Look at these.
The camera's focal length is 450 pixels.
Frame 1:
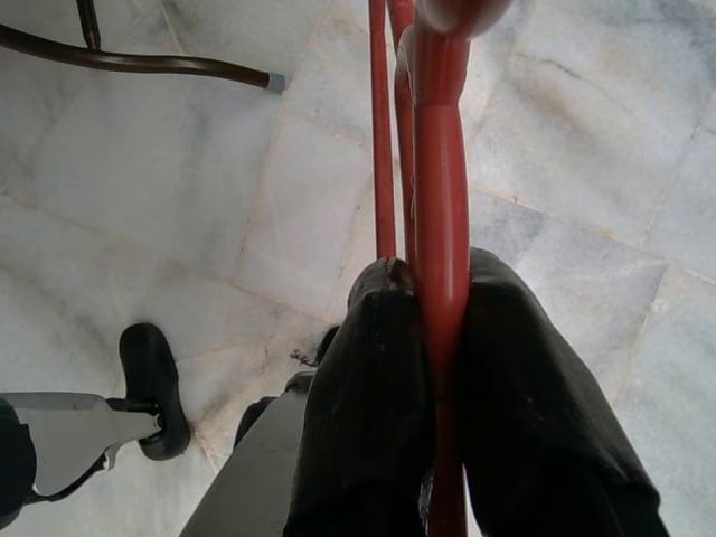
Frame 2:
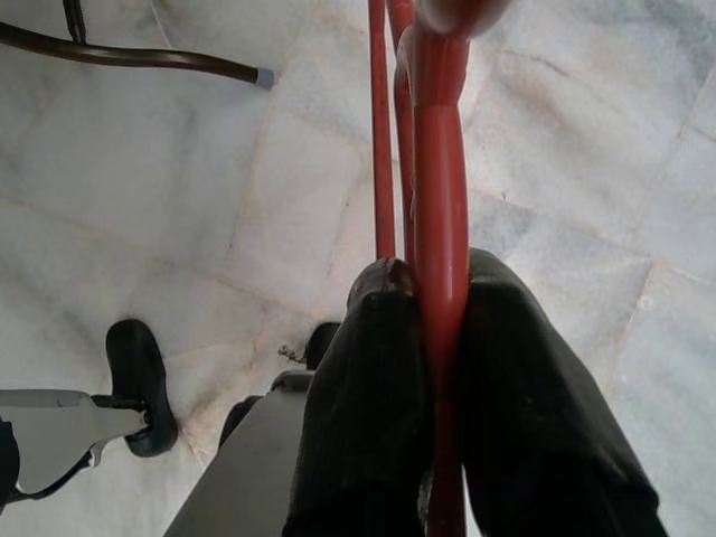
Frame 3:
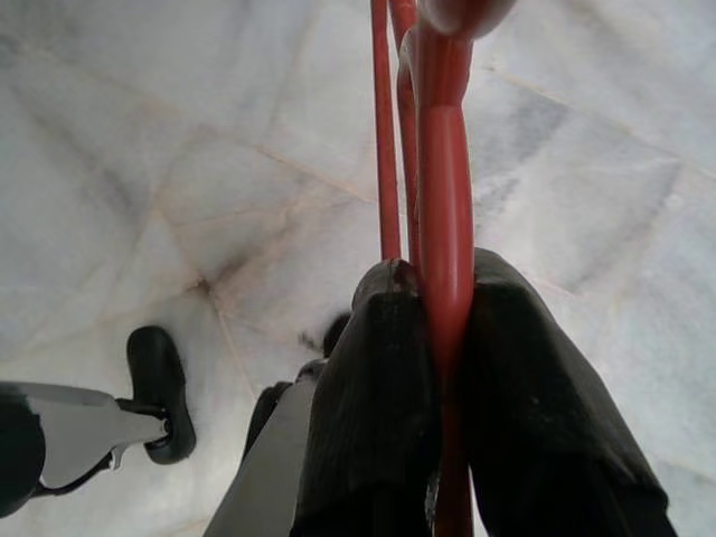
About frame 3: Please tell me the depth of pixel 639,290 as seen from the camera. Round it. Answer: About 26 inches.
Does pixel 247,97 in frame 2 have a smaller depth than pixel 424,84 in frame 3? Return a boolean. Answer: False
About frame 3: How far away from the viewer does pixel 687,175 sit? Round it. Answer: About 26 inches.
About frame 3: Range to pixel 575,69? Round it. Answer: About 27 inches.
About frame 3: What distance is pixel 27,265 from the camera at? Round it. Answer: About 27 inches.
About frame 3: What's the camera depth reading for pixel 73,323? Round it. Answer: About 27 inches.
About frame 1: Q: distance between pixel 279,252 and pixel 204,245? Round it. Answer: About 4 inches.
